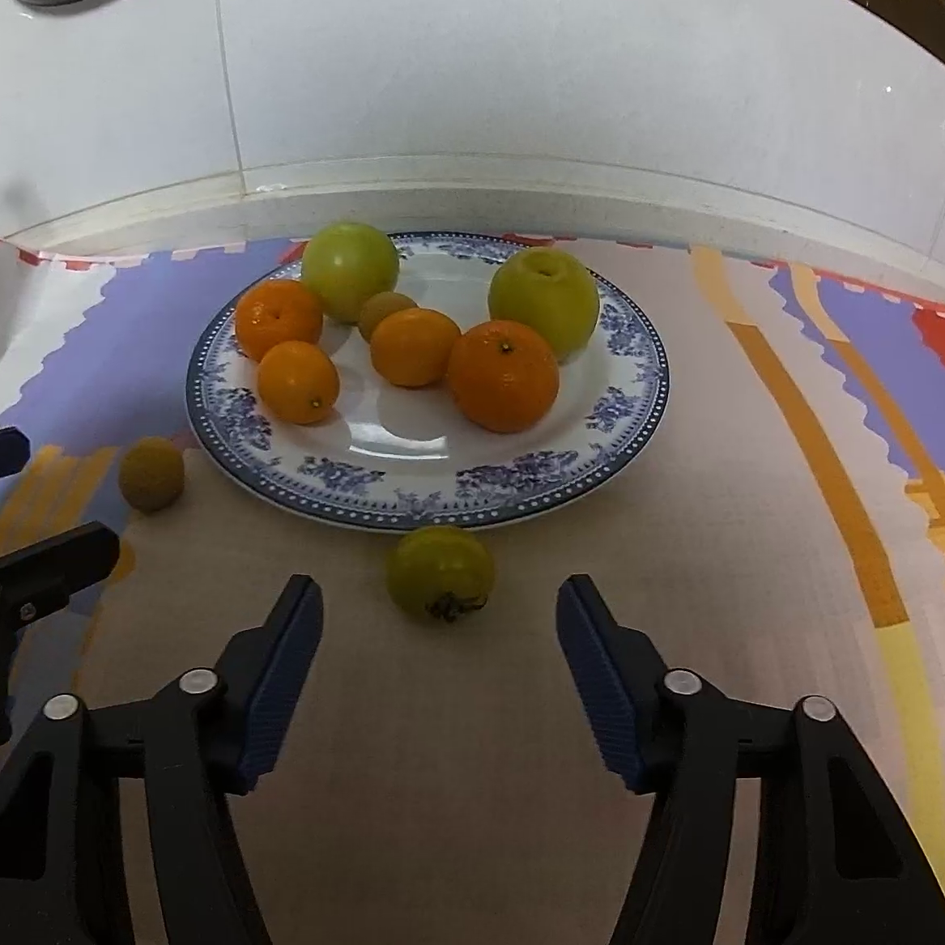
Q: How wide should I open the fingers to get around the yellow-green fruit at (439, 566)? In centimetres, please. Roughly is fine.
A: 3 centimetres
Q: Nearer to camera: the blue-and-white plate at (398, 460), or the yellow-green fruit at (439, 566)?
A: the yellow-green fruit
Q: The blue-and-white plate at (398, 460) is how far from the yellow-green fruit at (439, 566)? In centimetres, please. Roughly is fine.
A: 6 centimetres
